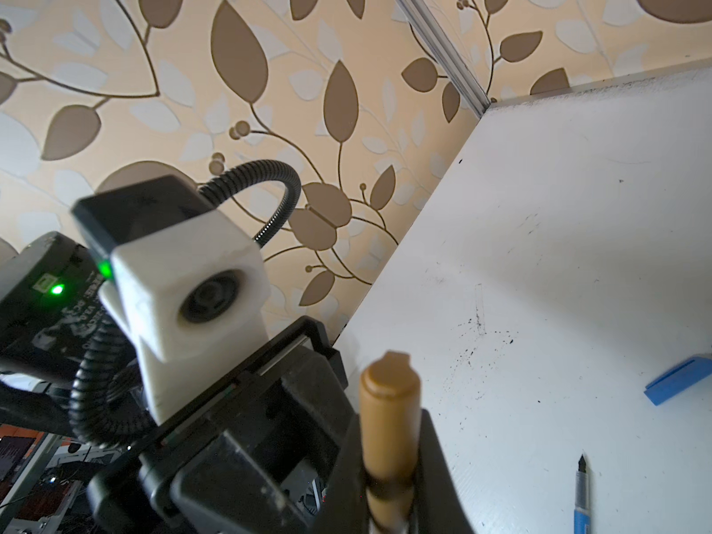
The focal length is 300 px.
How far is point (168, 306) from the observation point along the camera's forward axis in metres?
0.083

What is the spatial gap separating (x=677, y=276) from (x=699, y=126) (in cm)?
19.7

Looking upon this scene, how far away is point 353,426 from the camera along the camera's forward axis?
86mm

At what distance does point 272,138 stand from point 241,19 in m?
0.197

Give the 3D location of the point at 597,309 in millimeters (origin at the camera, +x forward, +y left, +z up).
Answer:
(321, -283, -46)

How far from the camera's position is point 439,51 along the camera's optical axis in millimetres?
687

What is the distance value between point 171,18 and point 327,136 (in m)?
0.316

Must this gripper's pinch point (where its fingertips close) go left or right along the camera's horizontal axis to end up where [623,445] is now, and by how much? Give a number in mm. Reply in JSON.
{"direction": "right", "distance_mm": 240}

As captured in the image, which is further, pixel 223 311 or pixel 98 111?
pixel 98 111

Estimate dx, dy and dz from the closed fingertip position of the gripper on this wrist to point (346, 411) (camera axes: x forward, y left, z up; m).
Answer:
(0.030, 0.012, -0.007)

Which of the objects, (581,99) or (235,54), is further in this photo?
(235,54)

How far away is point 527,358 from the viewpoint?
0.362 meters

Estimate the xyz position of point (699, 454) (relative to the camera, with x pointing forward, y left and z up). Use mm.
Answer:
(216, -280, -144)

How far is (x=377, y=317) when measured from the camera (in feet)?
2.173

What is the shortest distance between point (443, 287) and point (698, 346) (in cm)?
33.6

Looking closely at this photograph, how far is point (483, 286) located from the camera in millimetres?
468

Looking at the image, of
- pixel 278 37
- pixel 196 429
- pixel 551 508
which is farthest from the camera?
pixel 278 37

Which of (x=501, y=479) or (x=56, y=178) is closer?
(x=501, y=479)

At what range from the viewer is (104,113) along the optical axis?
0.560 metres

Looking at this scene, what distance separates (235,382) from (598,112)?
617 millimetres

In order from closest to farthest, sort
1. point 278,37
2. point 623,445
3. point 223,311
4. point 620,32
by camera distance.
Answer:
point 223,311, point 623,445, point 620,32, point 278,37

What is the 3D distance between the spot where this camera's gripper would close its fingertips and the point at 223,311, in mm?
63

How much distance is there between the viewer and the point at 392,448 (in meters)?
0.063

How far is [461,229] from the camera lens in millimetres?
575

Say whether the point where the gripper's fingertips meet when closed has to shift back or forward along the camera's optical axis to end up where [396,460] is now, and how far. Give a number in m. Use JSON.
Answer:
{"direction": "back", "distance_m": 0.031}

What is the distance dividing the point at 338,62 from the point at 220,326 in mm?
696

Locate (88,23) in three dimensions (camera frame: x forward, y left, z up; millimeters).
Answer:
(521, 425, 366)
